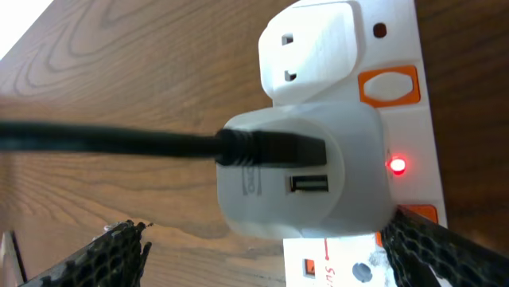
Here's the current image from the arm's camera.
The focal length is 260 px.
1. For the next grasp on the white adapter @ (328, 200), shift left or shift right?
right
